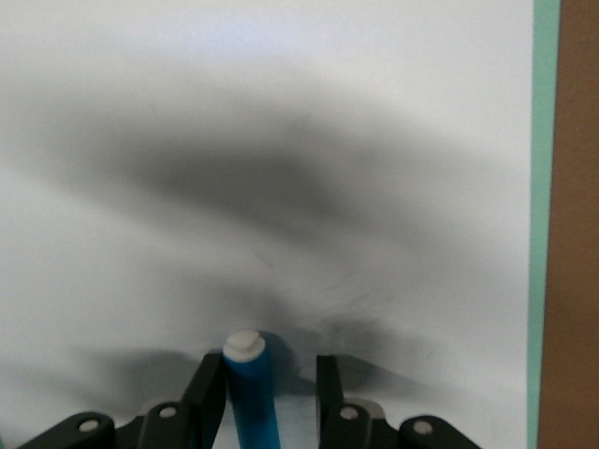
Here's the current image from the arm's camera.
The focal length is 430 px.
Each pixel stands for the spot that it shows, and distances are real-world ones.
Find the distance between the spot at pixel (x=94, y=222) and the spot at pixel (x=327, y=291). Approx. 86mm
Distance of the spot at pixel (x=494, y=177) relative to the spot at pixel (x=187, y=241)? Approx. 110mm
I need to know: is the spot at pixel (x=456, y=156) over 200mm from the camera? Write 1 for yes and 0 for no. 0
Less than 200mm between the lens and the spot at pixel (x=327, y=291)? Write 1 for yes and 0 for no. 1
